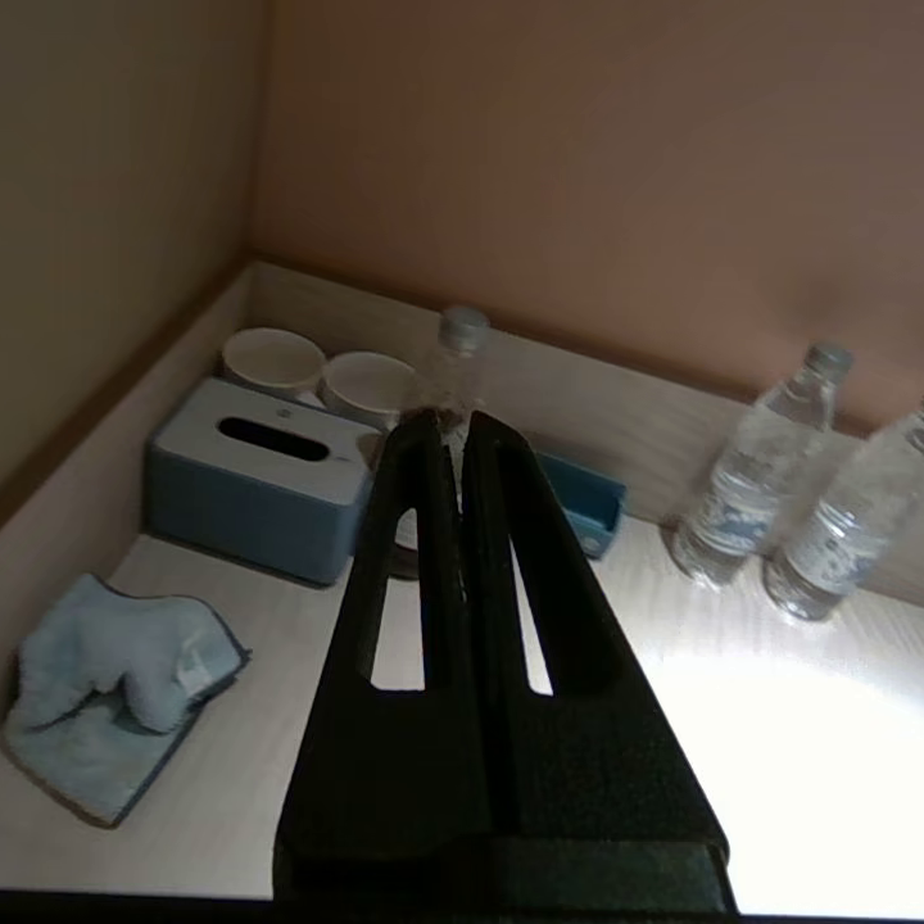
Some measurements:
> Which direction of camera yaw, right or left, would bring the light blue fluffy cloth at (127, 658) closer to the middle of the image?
left
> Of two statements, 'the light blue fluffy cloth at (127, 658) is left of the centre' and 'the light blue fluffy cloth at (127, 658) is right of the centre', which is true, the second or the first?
the first
